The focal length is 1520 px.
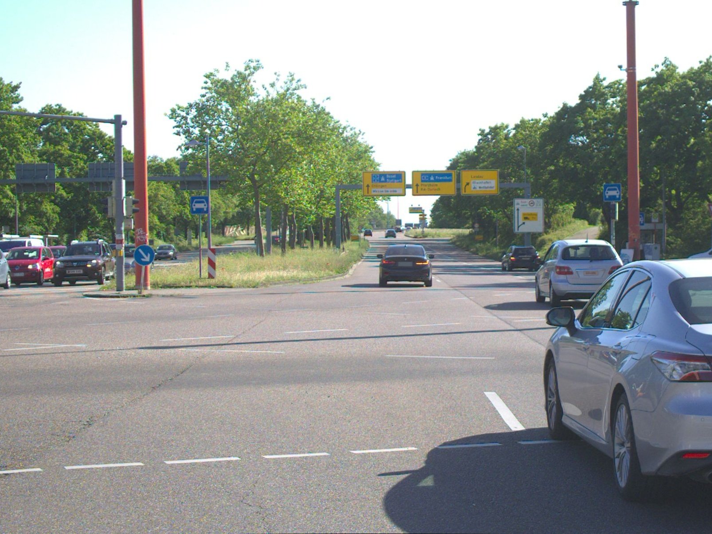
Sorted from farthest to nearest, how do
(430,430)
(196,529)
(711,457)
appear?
(430,430) > (196,529) > (711,457)

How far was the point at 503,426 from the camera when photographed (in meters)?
12.9

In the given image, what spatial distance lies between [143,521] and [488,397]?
23.0 feet

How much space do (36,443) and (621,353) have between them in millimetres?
4828

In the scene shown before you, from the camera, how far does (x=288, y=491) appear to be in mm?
9688

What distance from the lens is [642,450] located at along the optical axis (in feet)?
29.4

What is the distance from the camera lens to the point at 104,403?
14.6 meters

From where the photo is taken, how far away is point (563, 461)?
1089cm

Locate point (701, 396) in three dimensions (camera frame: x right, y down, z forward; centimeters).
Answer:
(181, 67, 799)

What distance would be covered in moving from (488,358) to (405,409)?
20.2ft

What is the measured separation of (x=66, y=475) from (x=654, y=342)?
404cm

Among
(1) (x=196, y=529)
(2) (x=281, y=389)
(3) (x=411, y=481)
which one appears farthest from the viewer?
(2) (x=281, y=389)

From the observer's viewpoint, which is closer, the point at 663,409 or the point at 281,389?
the point at 663,409

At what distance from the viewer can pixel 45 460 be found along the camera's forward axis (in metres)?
11.0

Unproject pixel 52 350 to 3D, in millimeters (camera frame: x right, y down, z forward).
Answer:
(-4173, 1147, 20980)

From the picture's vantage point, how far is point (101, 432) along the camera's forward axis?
40.9 ft

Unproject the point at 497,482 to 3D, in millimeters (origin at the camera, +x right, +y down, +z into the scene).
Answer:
(932, 1406, 10033)

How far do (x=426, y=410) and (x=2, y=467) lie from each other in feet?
15.4

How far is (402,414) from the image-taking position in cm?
1374

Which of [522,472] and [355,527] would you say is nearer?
[355,527]

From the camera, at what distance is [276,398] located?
15.0m

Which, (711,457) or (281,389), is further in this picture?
(281,389)

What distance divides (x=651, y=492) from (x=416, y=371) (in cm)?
937
